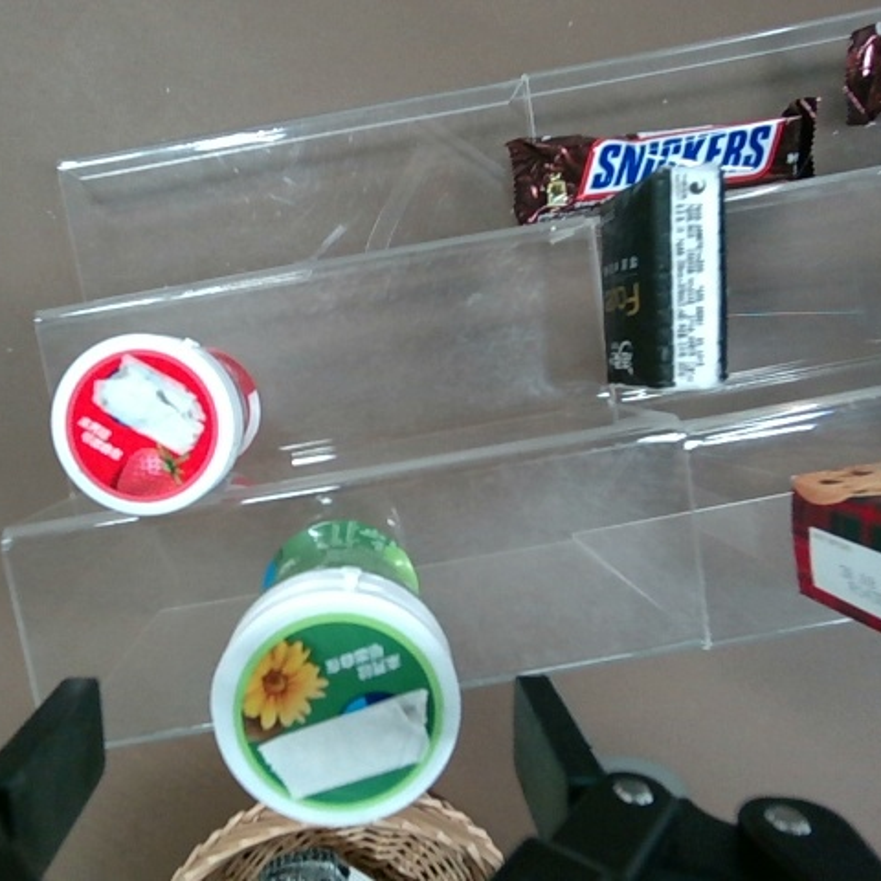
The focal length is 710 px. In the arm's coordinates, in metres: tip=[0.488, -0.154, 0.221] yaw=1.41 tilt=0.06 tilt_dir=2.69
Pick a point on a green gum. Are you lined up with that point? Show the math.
Green gum: at (334, 691)
Going straight down, the gripper lands at: (311, 684)
Offset right in the picture ≈ 0.005 m
Offset up in the picture ≈ 0.000 m
Picture right, in the arm's axes = (cos(yaw), sin(yaw)) = (cos(1.41), sin(1.41)) = (0.160, 0.987)
Picture up, in the arm's axes = (-sin(yaw), cos(yaw)) = (-0.987, 0.160)
Move = offset right · picture right + offset up · picture up = 0.005 · (0.160, 0.987) + 0.000 · (-0.987, 0.160) = (0.001, 0.005) m
New position = tip + move = (0.488, -0.154) + (0.001, 0.005) = (0.489, -0.149) m
Distance to move = √(0.001² + 0.005²) = 0.005 m
Lined up (within 0.02 m)? 0.005 < 0.02, so yes
